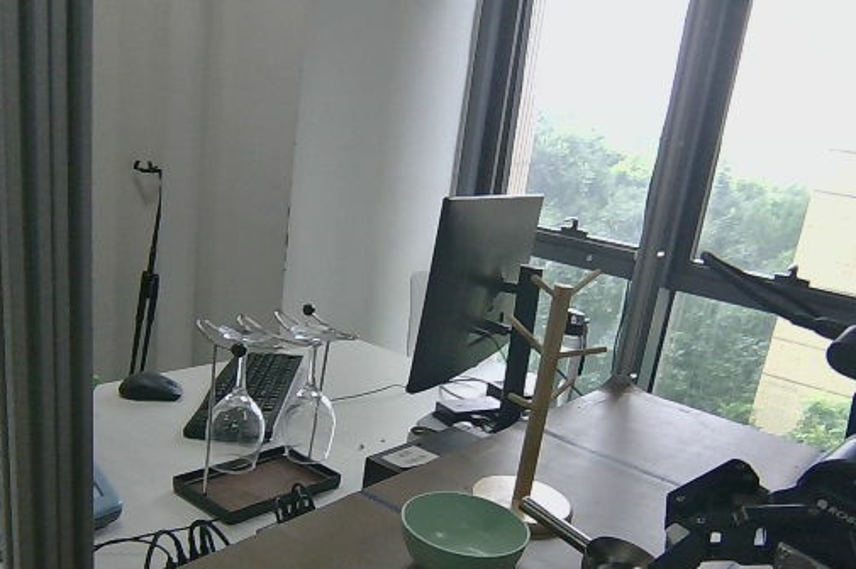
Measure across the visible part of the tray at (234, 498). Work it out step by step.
Actual span ≈ 20.3 cm
Edge pixels: (191, 503), (324, 466)
Span in the image = √((324 - 191)² + (503 - 466)²) = 138 px
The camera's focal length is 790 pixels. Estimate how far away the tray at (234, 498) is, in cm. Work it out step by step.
Distance = focal length · actual span / span in the image = 790 · 20.3 / 138 = 116.2 cm
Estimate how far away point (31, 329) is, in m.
0.548
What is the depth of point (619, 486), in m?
1.080
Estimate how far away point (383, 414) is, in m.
1.425
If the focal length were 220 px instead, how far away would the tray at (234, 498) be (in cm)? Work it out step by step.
Distance = focal length · actual span / span in the image = 220 · 20.3 / 138 = 32.4 cm
